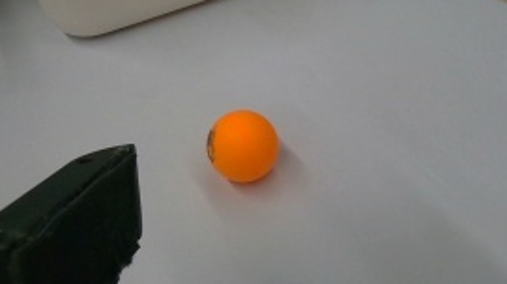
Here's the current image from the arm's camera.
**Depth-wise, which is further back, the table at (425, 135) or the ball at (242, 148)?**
The table

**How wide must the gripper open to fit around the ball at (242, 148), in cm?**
About 4.1 centimetres

